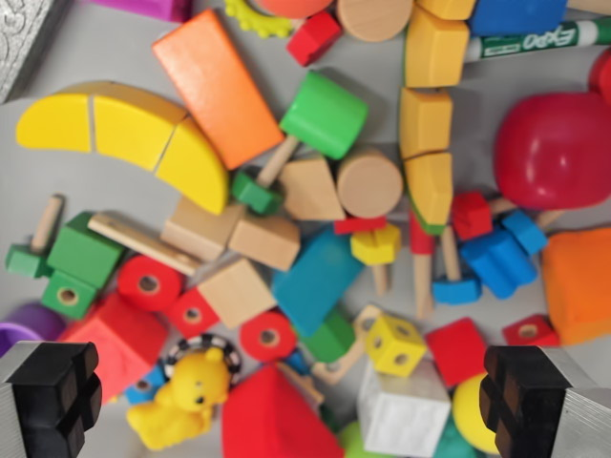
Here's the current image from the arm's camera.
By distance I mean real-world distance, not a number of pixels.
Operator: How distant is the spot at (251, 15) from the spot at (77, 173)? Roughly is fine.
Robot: roughly 0.17 m
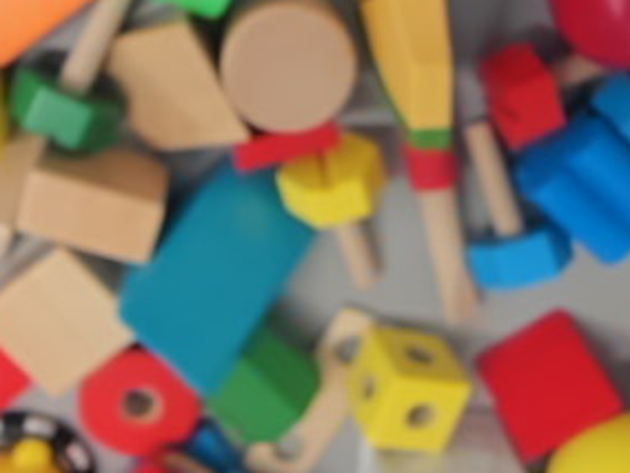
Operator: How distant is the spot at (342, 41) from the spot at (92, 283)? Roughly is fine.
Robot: roughly 0.13 m
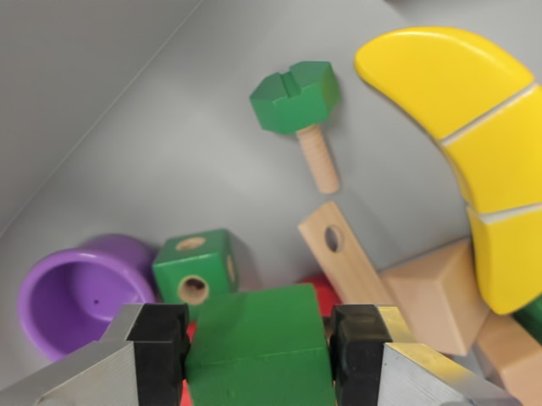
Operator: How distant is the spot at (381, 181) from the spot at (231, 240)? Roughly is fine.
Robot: roughly 0.08 m
